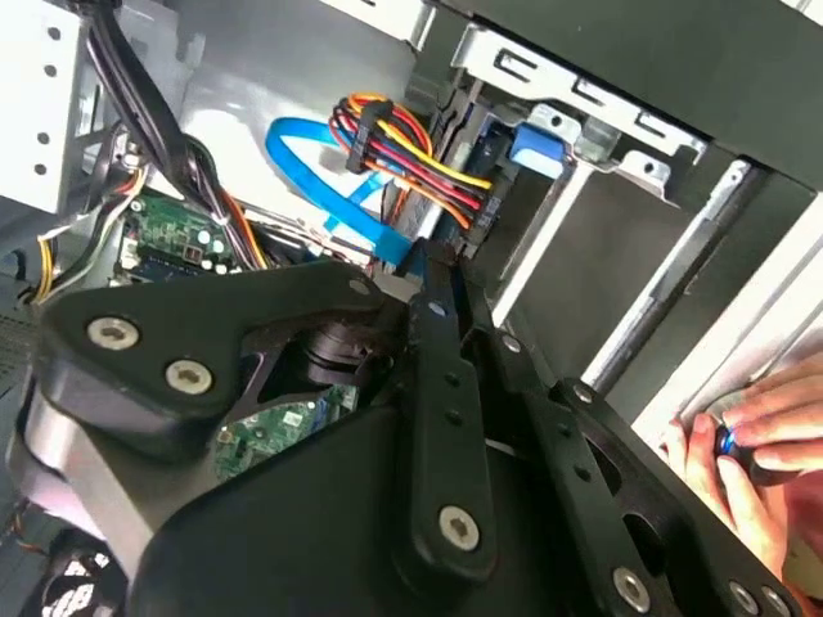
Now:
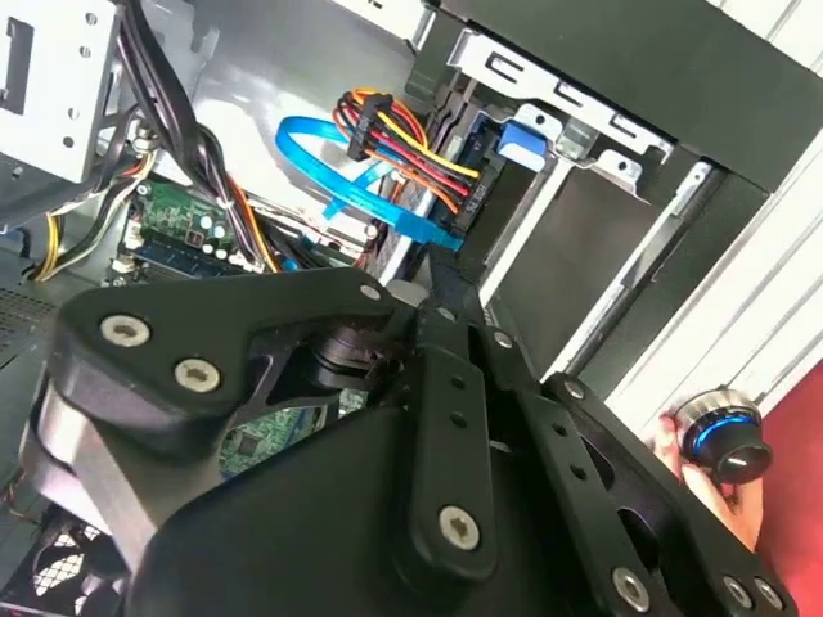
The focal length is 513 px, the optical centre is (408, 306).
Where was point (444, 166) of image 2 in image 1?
[451, 177]
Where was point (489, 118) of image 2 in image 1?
[499, 122]
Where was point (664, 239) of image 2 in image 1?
[697, 247]
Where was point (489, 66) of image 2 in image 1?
[498, 64]
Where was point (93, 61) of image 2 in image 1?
[60, 79]
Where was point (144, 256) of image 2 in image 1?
[141, 276]
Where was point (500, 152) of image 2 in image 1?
[514, 158]
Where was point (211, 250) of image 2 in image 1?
[210, 265]
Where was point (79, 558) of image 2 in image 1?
[89, 586]
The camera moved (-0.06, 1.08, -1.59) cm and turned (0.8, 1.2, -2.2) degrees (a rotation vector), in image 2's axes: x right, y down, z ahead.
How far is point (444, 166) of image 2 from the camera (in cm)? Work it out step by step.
In image 1: (451, 177)
Lens distortion: small
Without the rotation = (451, 177) rotated by (-0.8, -1.2, 2.2) degrees = (445, 186)
Shift in y = 186 - 166 = 20 px
Pixels from centre = 186 - 306 = -120 px
Depth = (focal length · move down - pixels from centre · move ahead) / shift = (513 · 1.08 - (-120) · (-1.59)) / 20 = (554.04 - 190.8) / 20 = 363.24 / 20 = 18.2 cm
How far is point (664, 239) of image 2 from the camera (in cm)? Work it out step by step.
In image 1: (697, 247)
Lens distortion: small
Without the rotation = (697, 247) rotated by (-0.8, -1.2, 2.2) degrees = (685, 266)
Shift in y = 266 - 239 = 27 px
Pixels from centre = 266 - 306 = -40 px
Depth = (focal length · move down - pixels from centre · move ahead) / shift = (513 · 1.08 - (-40) · (-1.59)) / 27 = (554.04 - 63.6) / 27 = 490.44 / 27 = 18.2 cm
